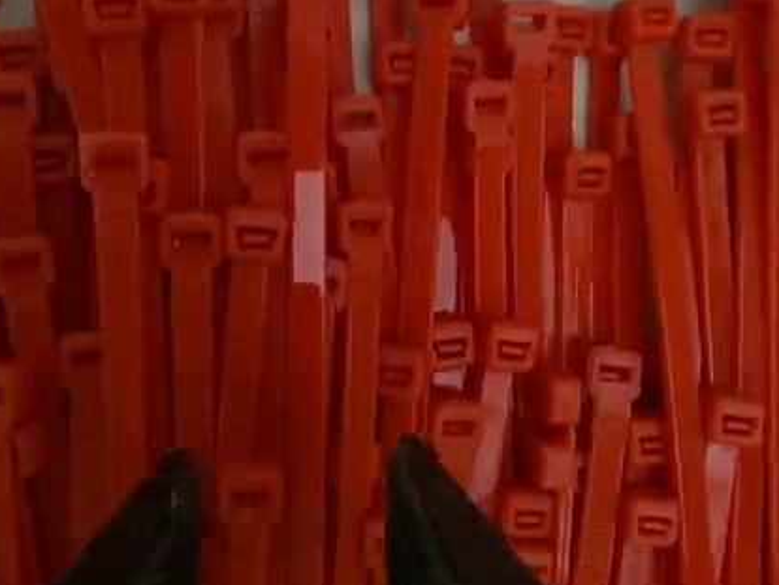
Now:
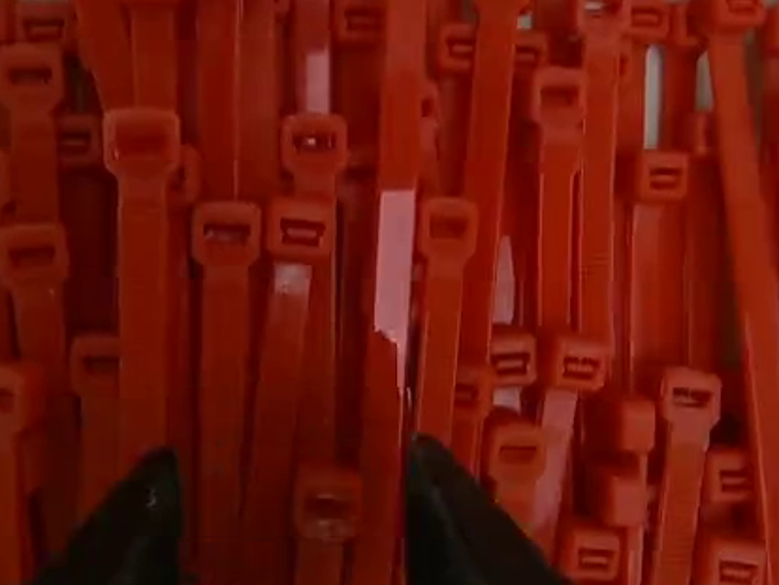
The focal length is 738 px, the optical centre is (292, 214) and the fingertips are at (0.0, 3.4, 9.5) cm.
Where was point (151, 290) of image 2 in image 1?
[126, 293]
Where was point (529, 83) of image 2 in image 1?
[464, 95]
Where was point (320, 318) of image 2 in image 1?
[276, 314]
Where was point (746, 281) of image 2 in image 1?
[662, 268]
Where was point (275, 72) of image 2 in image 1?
[232, 92]
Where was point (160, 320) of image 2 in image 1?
[136, 320]
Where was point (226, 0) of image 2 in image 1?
[186, 30]
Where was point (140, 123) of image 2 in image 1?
[112, 146]
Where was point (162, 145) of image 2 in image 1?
[133, 166]
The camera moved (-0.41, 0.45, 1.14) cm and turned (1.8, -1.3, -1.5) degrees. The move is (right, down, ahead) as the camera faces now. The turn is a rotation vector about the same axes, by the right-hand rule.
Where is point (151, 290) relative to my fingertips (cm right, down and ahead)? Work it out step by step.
In image 1: (126, 293)
Lens distortion: small
Corrected for the turn = (126, 293) rotated by (-1.8, 1.3, 1.5) degrees = (141, 312)
Shift in y = 312 - 290 = 22 px
Pixels from centre = 312 - 214 = 98 px
Depth = (focal length * move down - pixels from centre * move ahead) / shift = (738 * 0.45 - 98 * 1.14) / 22 = (332.1 - 111.72) / 22 = 220.38 / 22 = 10.0 cm
Right of the camera = (x - centre x) * depth / focal length = (151 - 292) * 10.0 / 738 = -1.9 cm
Down from the camera = (y - centre y) * depth / focal length = (290 - 214) * 10.0 / 738 = 1.0 cm
Offset = (right, down, depth) - fingertips = (-1.9, 1.0, 10.0) - (0.0, 3.4, 9.5) = (-1.9, -2.4, 0.5) cm
Between the fingers? no
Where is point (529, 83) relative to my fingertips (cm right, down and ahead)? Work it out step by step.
In image 1: (464, 95)
Lens distortion: small
Corrected for the turn = (464, 95) rotated by (-1.8, 1.3, 1.5) degrees = (484, 123)
Shift in x = 484 - 529 = -45 px
Pixels from centre = 484 - 292 = 192 px
Depth = (focal length * move right - pixels from centre * move ahead) / shift = (738 * (-0.41) - 192 * 1.14) / (-45) = (-302.58 - 218.88) / (-45) = -521.46 / (-45) = 11.6 cm
Right of the camera = (x - centre x) * depth / focal length = (529 - 292) * 11.6 / 738 = 3.7 cm
Down from the camera = (y - centre y) * depth / focal length = (83 - 214) * 11.6 / 738 = -2.1 cm
Offset = (right, down, depth) - fingertips = (3.7, -2.1, 11.6) - (0.0, 3.4, 9.5) = (3.7, -5.5, 2.1) cm
Between the fingers? no
